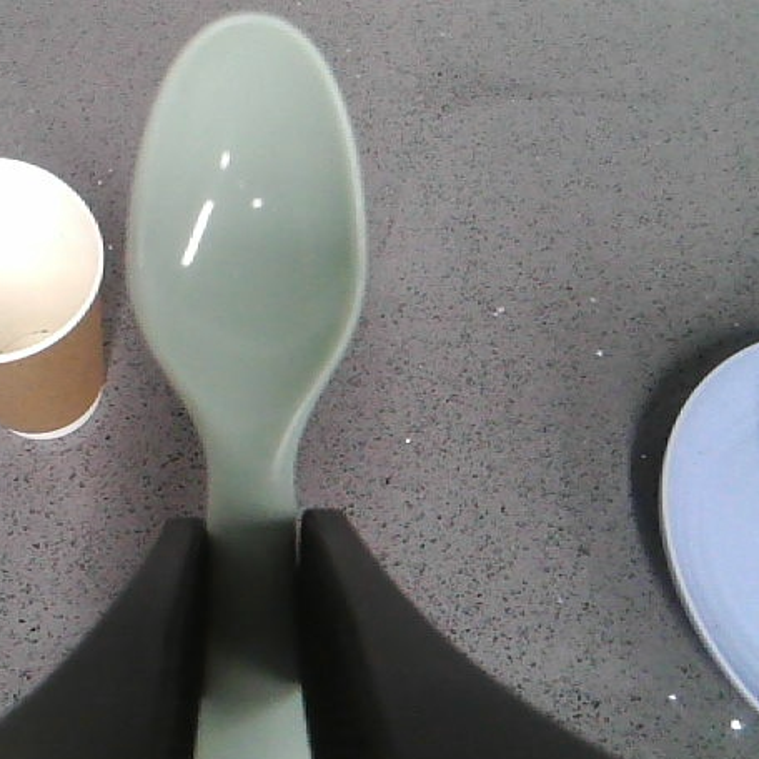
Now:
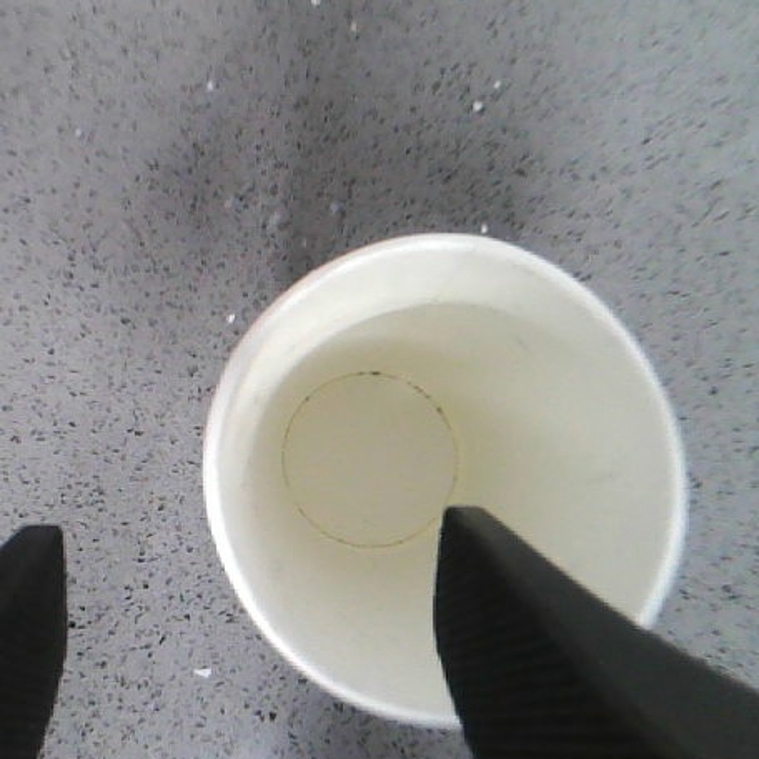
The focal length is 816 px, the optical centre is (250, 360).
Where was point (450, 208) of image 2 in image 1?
hidden
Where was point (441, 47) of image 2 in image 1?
[75, 152]
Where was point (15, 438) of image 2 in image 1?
out of view
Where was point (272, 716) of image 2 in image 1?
out of view
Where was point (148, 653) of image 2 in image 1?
out of view
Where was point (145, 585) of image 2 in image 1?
out of view
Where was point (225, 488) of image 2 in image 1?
out of view
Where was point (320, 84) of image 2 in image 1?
hidden
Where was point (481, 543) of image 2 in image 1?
on the gripper
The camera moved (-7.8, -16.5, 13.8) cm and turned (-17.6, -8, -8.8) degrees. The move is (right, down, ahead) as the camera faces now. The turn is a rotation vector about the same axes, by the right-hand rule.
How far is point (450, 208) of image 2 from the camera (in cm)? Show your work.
Same point in image 1: hidden, so can't triangulate
Depth by eye ≈ 29.3 cm
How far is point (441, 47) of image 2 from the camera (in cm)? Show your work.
Same point in image 1: (75, 152)
Lens distortion: small
Corrected for the turn = (75, 152) rotated by (17.6, 8, 8.8) degrees = (234, -160)
Shift in x = 234 - 441 = -207 px
Pixels from centre = 234 - 250 = -16 px
Depth = (focal length × move right - pixels from centre × move ahead) / shift = (816 × (-7.8) - (-16) × 13.8) / (-207) = (-6364.8 - (-220.8)) / (-207) = -6144 / (-207) = 29.7 cm
